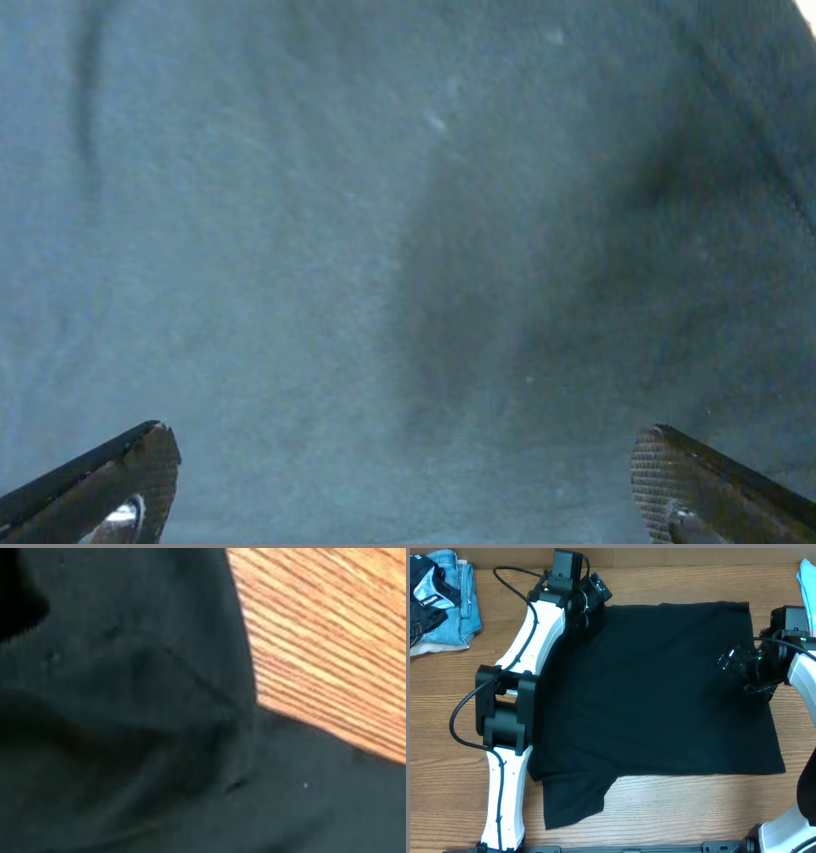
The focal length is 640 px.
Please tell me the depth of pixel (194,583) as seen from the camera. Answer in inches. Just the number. 6
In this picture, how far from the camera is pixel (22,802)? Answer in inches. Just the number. 6
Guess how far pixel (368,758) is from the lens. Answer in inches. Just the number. 8
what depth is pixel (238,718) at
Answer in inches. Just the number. 7
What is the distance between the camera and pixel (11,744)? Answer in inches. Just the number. 6
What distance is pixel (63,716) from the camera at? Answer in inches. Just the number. 6
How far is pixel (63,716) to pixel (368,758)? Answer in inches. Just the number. 4
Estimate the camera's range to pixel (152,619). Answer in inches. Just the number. 6
